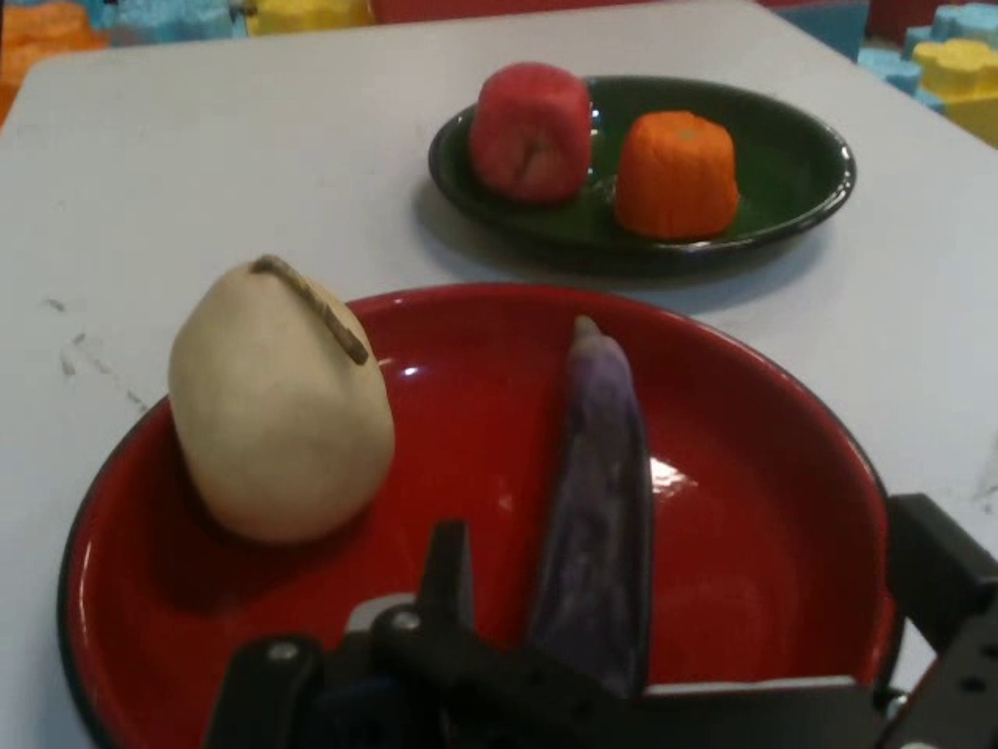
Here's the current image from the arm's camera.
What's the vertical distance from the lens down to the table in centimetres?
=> 23.7
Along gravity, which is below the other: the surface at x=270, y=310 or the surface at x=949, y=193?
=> surface at x=949, y=193
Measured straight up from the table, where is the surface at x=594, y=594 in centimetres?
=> 4.1
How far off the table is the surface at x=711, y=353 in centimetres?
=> 3.3
